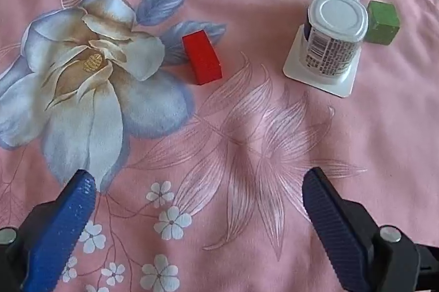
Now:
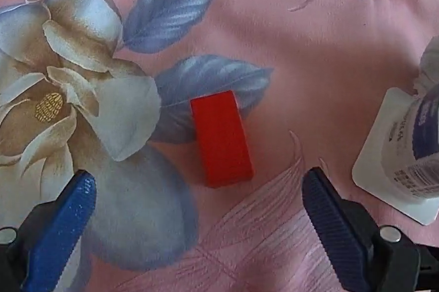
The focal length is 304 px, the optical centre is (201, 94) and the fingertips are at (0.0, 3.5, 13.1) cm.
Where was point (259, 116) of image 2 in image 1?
[222, 46]
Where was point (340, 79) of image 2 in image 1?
[268, 23]
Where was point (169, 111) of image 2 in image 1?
[170, 51]
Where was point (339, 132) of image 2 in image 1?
[271, 50]
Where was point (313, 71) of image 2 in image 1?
[251, 21]
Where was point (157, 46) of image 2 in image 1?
[158, 21]
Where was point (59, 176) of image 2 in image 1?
[105, 96]
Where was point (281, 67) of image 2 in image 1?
[232, 21]
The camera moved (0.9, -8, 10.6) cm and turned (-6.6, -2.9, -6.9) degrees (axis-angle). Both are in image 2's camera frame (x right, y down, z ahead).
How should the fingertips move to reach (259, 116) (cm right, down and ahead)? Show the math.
Same point in image 1: (222, 46)
Lens distortion: small
With the camera's turn undone = (222, 46) rotated by (6.6, 2.9, 6.9) degrees = (246, 13)
Parallax in y = 13 - 116 = -103 px
Pixels from centre = 13 - 94 = -81 px
Depth = (focal length * move down - pixels from centre * move ahead) / parallax = (304 * (-8) - (-81) * 10.6) / (-103) = (-2432 - (-858.6)) / (-103) = -1573.4 / (-103) = 15.3 cm
Right of the camera = (x - centre x) * depth / focal length = (259 - 201) * 15.3 / 304 = 2.9 cm
Down from the camera = (y - centre y) * depth / focal length = (116 - 94) * 15.3 / 304 = 1.1 cm
From the fingertips = (right, down, depth) - fingertips = (2.9, 1.1, 15.3) - (0.0, 3.5, 13.1) = (2.9, -2.4, 2.2) cm
Between the fingers? no
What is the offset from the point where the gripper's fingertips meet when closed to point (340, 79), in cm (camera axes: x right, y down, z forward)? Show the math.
Same point in image 1: (268, 23)
Lens distortion: significant, but it mostly cancels in the depth
With the camera's turn undone = (268, 23) rotated by (6.6, 2.9, 6.9) degrees = (297, -6)
Parallax in y = -6 - 79 = -85 px
Pixels from centre = -6 - 94 = -100 px
Depth = (focal length * move down - pixels from centre * move ahead) / parallax = (304 * (-8) - (-100) * 10.6) / (-85) = (-2432 - (-1060)) / (-85) = -1372 / (-85) = 16.1 cm
Right of the camera ~ 8.0 cm
Down from the camera ~ -0.8 cm
From the fingertips = (right, down, depth) - fingertips = (8.0, -0.8, 16.1) - (0.0, 3.5, 13.1) = (8.0, -4.3, 3.0) cm
Between the fingers? no
